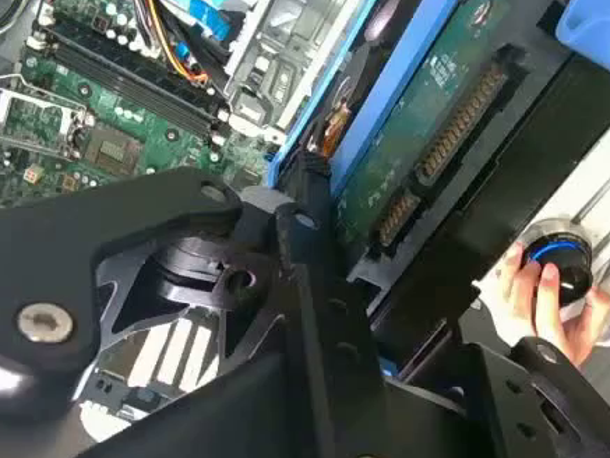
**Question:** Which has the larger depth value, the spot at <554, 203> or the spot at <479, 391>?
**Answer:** the spot at <554, 203>

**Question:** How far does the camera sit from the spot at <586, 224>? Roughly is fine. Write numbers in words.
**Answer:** fifty centimetres

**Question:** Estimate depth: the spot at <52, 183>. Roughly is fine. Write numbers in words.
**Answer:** forty-nine centimetres

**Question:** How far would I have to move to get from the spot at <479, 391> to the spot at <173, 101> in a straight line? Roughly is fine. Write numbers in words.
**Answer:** thirty-eight centimetres

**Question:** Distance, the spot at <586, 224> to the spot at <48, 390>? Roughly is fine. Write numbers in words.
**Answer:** fifty-three centimetres

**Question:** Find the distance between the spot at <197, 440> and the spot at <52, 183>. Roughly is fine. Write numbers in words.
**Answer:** forty-eight centimetres

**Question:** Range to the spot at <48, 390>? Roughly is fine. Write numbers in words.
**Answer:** six centimetres

